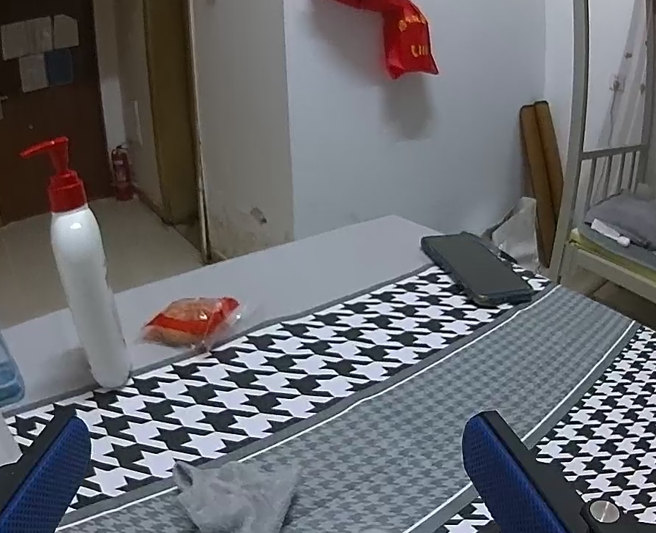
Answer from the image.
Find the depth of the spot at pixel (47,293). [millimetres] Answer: 1993 millimetres
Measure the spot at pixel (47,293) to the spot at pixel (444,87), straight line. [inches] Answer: 83.6 inches
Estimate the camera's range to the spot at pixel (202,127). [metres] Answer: 1.957 metres
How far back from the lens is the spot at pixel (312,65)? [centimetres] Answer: 133.2 centimetres
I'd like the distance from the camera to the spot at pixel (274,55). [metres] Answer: 1.326 metres
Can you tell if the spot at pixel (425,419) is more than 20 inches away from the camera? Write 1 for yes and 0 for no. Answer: 0
